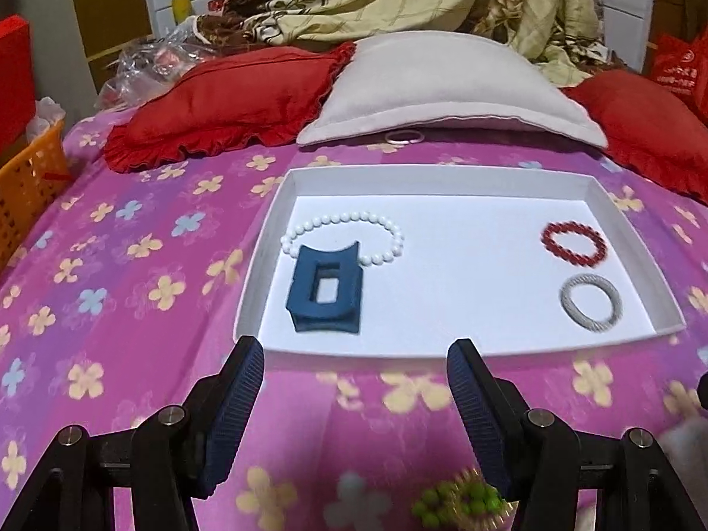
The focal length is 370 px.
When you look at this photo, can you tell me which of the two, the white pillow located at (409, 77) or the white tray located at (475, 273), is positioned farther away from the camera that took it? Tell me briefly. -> It would be the white pillow.
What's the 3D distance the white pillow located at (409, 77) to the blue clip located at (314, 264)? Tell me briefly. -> Close to 30.5 cm.
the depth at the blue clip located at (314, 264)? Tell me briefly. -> I'd say 26.9 cm.
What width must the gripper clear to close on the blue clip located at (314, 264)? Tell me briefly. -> roughly 4.9 cm
